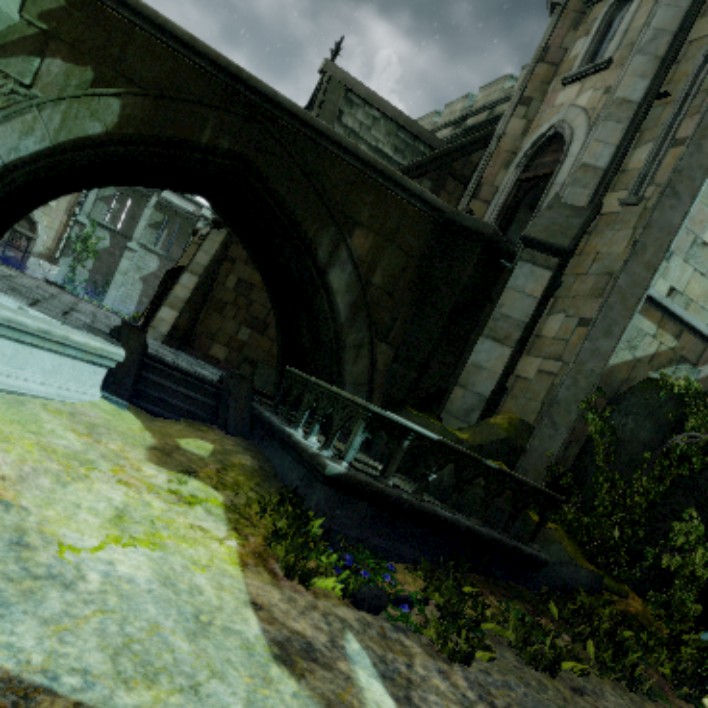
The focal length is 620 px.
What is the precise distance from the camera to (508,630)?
7571 millimetres

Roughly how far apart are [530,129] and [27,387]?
547 inches

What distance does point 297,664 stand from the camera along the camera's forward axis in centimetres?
471

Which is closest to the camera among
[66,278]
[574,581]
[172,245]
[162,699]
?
[162,699]

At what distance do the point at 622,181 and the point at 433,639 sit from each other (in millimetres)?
10709

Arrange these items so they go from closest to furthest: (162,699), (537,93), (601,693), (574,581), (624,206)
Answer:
(162,699) → (601,693) → (574,581) → (624,206) → (537,93)

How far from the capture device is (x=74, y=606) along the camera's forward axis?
3.90m

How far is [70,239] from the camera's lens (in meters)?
42.6

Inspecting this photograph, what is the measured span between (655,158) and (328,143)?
6.50 m

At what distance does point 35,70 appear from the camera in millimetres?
9712

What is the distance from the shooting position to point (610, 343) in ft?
37.1

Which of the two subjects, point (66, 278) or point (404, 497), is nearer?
point (404, 497)

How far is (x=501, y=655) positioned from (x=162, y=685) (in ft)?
15.4

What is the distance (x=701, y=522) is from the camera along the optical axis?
11.0 metres

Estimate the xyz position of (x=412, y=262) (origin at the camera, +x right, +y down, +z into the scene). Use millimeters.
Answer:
(1051, -1666, 12551)

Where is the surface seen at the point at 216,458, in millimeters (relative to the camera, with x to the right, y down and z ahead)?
(-2092, 1599, 8935)

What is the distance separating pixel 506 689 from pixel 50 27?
11.1 metres

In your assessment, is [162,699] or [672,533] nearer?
[162,699]

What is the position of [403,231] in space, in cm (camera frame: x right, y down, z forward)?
(85, -222, 1240)

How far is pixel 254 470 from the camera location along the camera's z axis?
29.9ft

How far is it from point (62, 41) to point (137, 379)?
17.4ft

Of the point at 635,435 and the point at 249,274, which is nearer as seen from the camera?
the point at 635,435

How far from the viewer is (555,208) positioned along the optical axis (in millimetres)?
13526
